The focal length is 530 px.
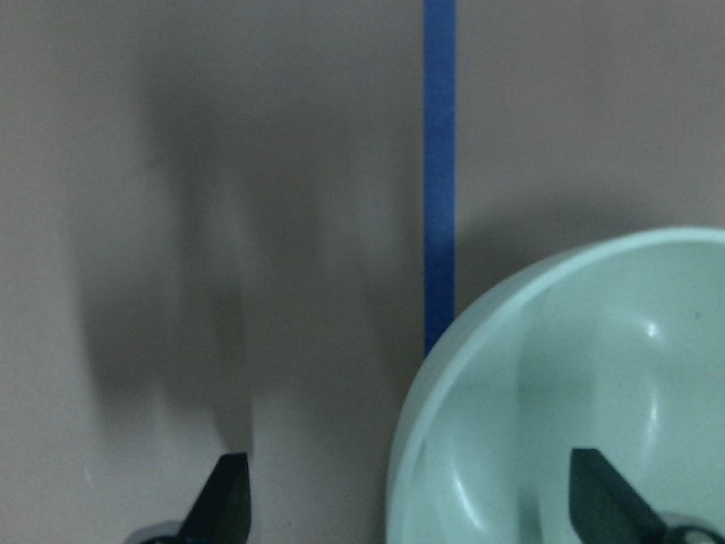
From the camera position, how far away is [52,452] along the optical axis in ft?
0.510

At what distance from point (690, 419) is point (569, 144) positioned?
98mm

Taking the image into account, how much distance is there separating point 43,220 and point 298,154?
0.074 metres

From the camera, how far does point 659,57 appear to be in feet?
0.565

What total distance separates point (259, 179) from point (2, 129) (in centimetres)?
6.9

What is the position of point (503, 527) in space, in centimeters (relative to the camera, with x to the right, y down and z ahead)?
(4.5, 8.2, 17.0)

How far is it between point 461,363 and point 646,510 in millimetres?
58

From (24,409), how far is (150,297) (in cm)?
4.9

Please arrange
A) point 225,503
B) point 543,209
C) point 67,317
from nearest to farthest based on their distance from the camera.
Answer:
1. point 225,503
2. point 67,317
3. point 543,209

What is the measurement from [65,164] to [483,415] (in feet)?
0.473

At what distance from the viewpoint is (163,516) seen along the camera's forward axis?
0.164 meters

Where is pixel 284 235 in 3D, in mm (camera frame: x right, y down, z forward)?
(-24, -12, 159)

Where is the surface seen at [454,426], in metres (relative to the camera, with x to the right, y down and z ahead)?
(0.028, 0.048, 0.165)

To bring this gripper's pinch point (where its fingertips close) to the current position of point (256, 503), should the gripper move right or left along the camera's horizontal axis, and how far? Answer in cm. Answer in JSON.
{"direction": "left", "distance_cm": 4.7}

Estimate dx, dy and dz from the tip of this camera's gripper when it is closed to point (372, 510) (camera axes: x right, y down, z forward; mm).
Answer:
(-10, 21, 14)

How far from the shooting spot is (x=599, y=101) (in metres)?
0.170

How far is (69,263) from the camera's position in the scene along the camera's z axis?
0.149 metres

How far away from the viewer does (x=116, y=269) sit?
15.2cm

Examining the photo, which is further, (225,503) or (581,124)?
(581,124)

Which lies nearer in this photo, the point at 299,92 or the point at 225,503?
the point at 225,503

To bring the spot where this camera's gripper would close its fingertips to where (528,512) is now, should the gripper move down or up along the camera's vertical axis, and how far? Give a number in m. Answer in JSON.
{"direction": "down", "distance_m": 0.021}

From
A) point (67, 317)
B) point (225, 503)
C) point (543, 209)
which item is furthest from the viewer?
point (543, 209)

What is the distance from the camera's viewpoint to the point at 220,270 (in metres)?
0.157

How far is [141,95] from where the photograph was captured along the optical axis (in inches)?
5.77

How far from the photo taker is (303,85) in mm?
154

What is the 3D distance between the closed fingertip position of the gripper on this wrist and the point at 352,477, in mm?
22
